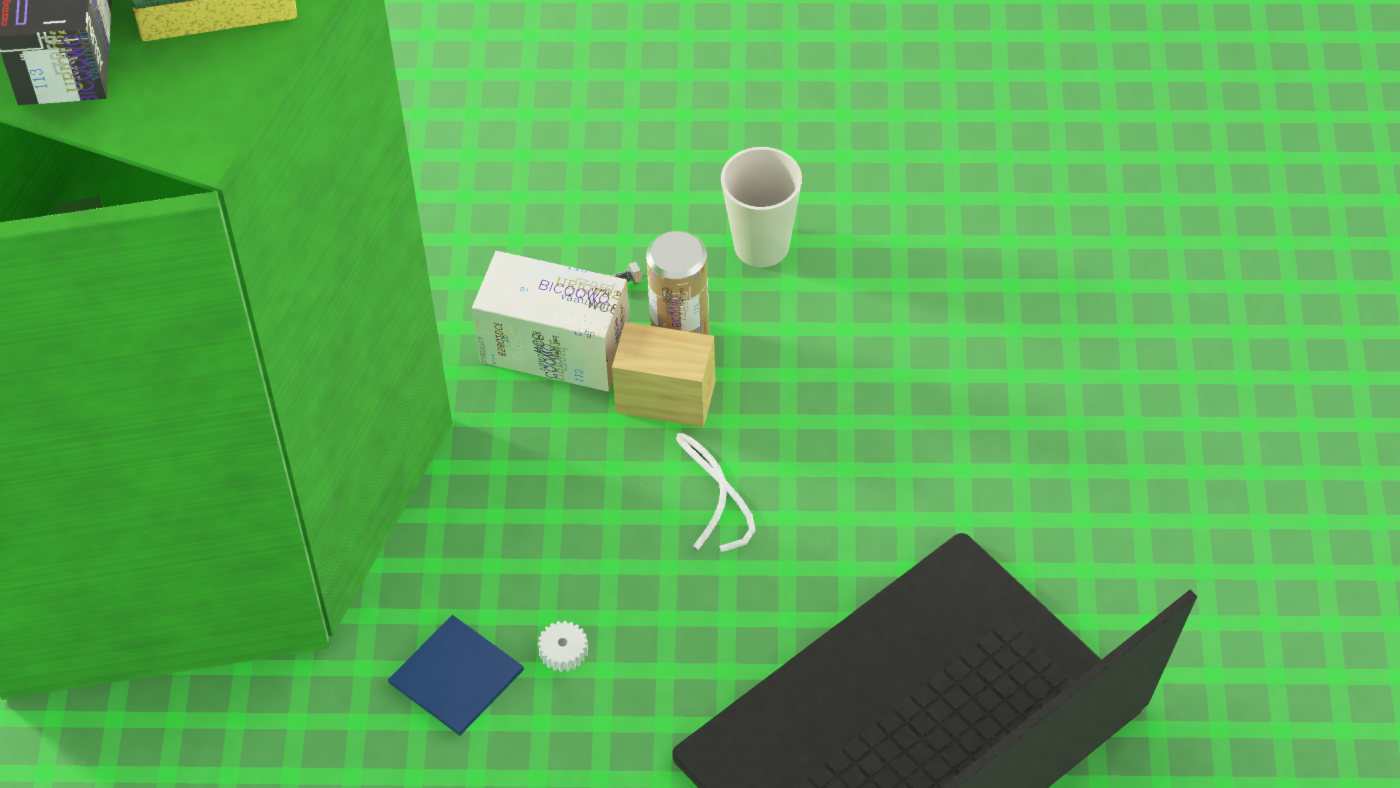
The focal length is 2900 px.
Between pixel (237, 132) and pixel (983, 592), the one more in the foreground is pixel (237, 132).
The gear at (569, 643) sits 2.44 m from the camera.
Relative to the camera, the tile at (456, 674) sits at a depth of 2.44 m.
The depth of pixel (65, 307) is 2.03 m.
